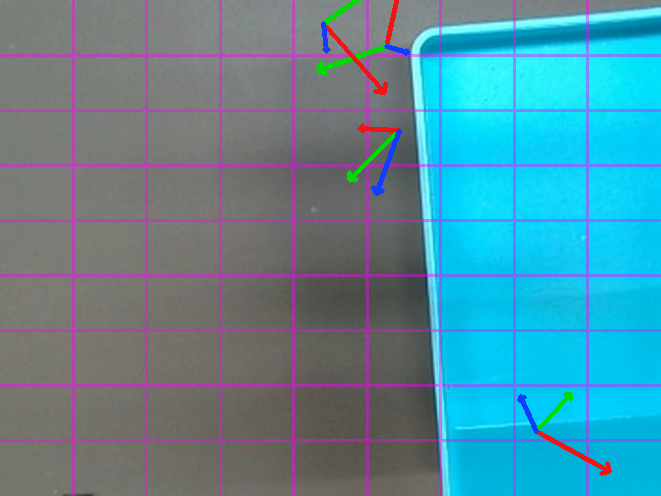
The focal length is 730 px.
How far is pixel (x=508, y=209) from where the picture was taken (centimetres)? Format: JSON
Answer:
{"result_cm": 51.9}
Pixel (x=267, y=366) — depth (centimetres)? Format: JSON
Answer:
{"result_cm": 56.8}
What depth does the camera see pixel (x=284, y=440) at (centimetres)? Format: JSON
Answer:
{"result_cm": 58.6}
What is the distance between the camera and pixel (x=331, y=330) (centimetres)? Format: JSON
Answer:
{"result_cm": 55.6}
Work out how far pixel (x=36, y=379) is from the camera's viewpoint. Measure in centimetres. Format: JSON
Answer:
{"result_cm": 58.5}
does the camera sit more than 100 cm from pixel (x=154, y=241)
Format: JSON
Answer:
{"result": false}
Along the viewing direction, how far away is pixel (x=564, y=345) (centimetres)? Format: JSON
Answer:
{"result_cm": 54.5}
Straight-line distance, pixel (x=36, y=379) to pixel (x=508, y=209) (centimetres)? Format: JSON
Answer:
{"result_cm": 39.3}
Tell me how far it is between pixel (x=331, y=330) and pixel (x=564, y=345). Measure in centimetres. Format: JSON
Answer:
{"result_cm": 17.9}
